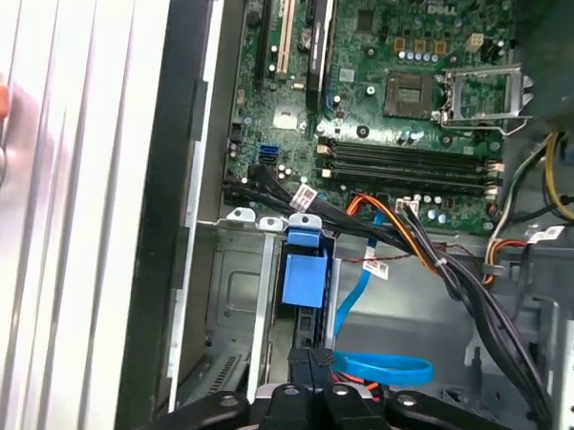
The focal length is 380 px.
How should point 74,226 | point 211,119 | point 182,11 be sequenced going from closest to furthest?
1. point 182,11
2. point 211,119
3. point 74,226

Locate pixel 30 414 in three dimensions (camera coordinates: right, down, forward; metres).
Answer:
(-0.248, 0.193, 0.357)

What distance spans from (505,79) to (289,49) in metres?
0.198

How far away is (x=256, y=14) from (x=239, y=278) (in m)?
0.248

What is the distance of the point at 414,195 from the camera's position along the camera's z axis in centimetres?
32.8

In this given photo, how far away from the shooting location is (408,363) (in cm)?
20.8

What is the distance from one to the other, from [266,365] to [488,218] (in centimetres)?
24.5

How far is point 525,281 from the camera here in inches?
10.54

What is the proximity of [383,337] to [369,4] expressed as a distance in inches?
12.31

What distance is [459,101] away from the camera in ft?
1.123

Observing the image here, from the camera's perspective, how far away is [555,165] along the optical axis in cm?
34.6

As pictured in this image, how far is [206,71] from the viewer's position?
0.648 ft

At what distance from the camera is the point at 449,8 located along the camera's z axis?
350mm

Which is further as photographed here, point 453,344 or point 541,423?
point 453,344

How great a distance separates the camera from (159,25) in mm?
383

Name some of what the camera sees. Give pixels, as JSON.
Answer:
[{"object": "blue data cable", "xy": [382, 369]}]

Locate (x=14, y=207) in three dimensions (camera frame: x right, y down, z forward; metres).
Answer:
(-0.272, -0.008, 0.373)

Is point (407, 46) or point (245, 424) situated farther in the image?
point (407, 46)
